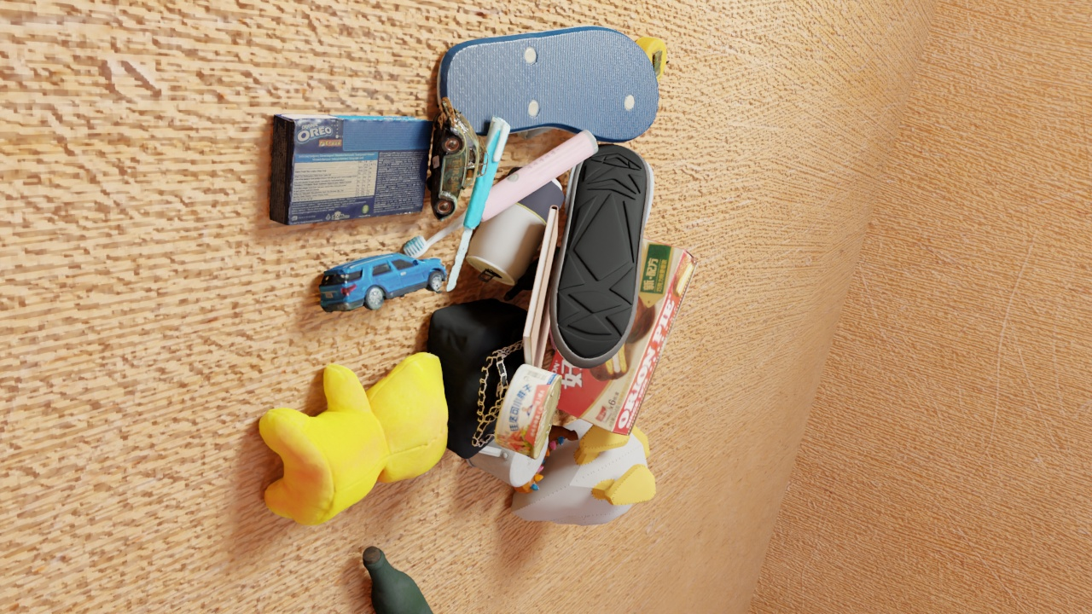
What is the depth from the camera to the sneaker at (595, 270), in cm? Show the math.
Opposite edges: (616, 144), (582, 368)
Real size parallel to the image plane: about 25.4 cm
Size in the image = sqrt((616 - 582)^2 + (368 - 144)^2) = 227 px
Focal length: about 780 px
Depth = focal length * real size / size in the image = 780 * 25.4 / 227 = 87.3 cm
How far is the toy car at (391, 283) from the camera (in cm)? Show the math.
Opposite edges: (319, 294), (446, 268)
Real size parallel to the image plane: about 11.3 cm
Size in the image = sqrt((446 - 319)^2 + (294 - 268)^2) = 130 px
Depth = focal length * real size / size in the image = 780 * 11.3 / 130 = 67.8 cm
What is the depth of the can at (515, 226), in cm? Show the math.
Opposite edges: (552, 180), (488, 280)
Real size parallel to the image plane: about 12.4 cm
Size in the image = sqrt((552 - 488)^2 + (280 - 180)^2) = 119 px
Depth = focal length * real size / size in the image = 780 * 12.4 / 119 = 81.3 cm
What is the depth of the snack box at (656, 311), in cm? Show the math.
Opposite edges: (652, 241), (581, 419)
Real size parallel to the image plane: about 23.7 cm
Size in the image = sqrt((652 - 581)^2 + (419 - 241)^2) = 192 px
Depth = focal length * real size / size in the image = 780 * 23.7 / 192 = 96.3 cm
